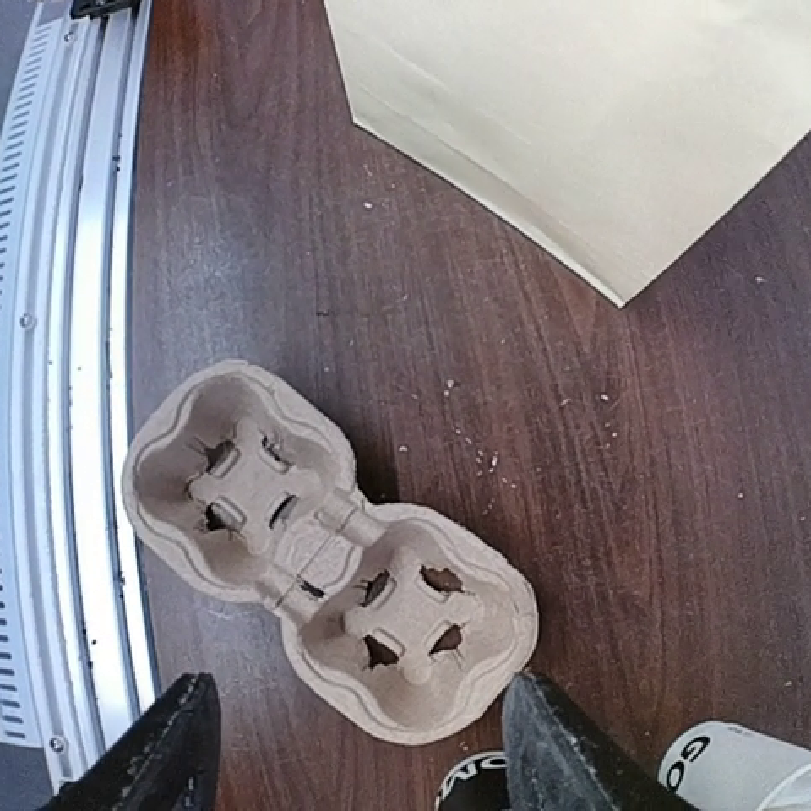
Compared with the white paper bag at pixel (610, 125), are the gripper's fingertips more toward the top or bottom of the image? bottom
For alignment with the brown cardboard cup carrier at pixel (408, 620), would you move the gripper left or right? right
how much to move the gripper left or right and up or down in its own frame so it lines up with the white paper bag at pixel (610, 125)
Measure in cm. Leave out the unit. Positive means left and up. (-9.8, 10.9)
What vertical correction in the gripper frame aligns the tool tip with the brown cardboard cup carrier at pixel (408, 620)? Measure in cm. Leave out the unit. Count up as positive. -13.4
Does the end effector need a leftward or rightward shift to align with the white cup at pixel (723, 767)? right
